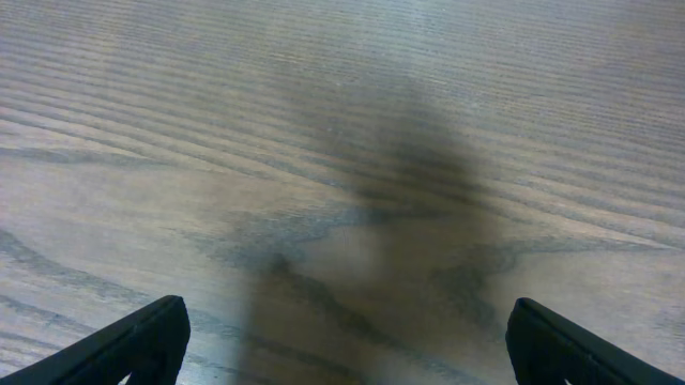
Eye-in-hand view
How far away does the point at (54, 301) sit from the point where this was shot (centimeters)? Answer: Approximately 16.1 centimeters.
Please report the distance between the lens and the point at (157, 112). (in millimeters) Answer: Maybe 196 millimeters.
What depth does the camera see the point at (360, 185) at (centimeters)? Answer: Somewhere near 17.9 centimeters.
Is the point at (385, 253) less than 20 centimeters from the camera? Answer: Yep.
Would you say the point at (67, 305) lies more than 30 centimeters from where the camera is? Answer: Nope.
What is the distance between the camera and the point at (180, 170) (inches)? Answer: 7.2 inches or so.
